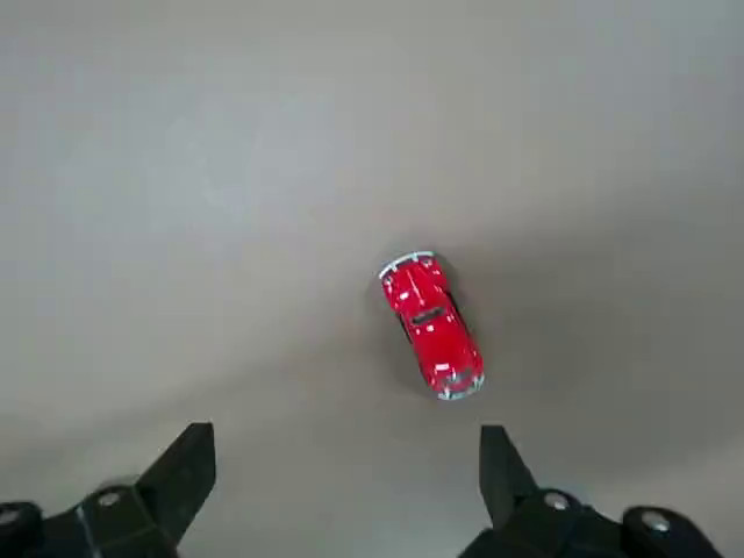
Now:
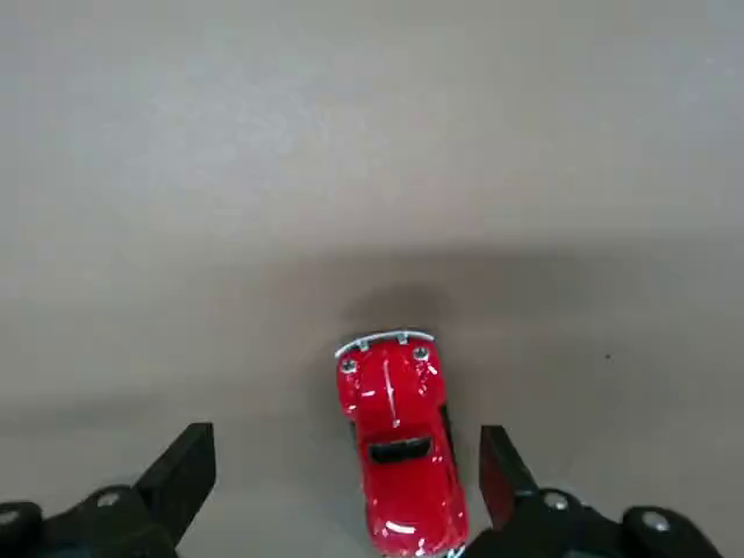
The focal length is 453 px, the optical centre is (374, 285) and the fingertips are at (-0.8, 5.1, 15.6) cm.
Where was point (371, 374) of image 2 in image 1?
[402, 282]
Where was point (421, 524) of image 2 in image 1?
[452, 361]
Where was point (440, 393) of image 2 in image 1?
[444, 284]
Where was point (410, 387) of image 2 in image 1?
[426, 282]
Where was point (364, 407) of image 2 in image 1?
[403, 302]
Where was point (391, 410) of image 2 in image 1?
[418, 298]
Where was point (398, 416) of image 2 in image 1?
[423, 299]
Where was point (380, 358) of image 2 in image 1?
[405, 271]
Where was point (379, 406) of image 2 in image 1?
[411, 298]
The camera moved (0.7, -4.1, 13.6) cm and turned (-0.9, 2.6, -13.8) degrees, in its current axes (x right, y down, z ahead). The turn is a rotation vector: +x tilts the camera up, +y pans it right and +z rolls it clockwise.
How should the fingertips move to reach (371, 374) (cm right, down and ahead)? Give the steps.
In image 1: (402, 282)
Lens distortion: small
With the camera's turn undone = (402, 282) rotated by (0.9, -2.6, 13.8) degrees = (382, 279)
Shift in y = 279 − 374 = -95 px
Pixels from centre = 279 − 285 = -6 px
Depth = (focal length × move down − pixels from centre × move ahead) / shift = (453 × (-4.1) − (-6) × 13.6) / (-95) = (-1857.3 − (-81.6)) / (-95) = -1775.7 / (-95) = 18.7 cm
Right of the camera = (x − centre x) × depth / focal length = (371 − 374) × 18.7 / 453 = -0.1 cm
Down from the camera = (y − centre y) × depth / focal length = (374 − 285) × 18.7 / 453 = 3.7 cm
From the fingertips = (right, down, depth) − fingertips = (-0.1, 3.7, 18.7) − (-0.8, 5.1, 15.6) = (0.7, -1.4, 3.1) cm
Between the fingers? no
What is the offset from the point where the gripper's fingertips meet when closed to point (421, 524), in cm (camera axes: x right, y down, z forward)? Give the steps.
In image 1: (452, 361)
Lens distortion: small
With the camera's turn undone = (452, 361) rotated by (0.9, -2.6, 13.8) degrees = (412, 367)
Shift in y = 367 − 524 = -157 px
Pixels from centre = 367 − 285 = 82 px
Depth = (focal length × move down − pixels from centre × move ahead) / shift = (453 × (-4.1) − 82 × 13.6) / (-157) = (-1857.3 − 1115.2) / (-157) = -2972.5 / (-157) = 18.9 cm
Right of the camera ≈ 2.0 cm
Down from the camera ≈ 10.1 cm
From the fingertips = (right, down, depth) − fingertips = (2.0, 10.1, 18.9) − (-0.8, 5.1, 15.6) = (2.8, 5.0, 3.3) cm
Between the fingers? no
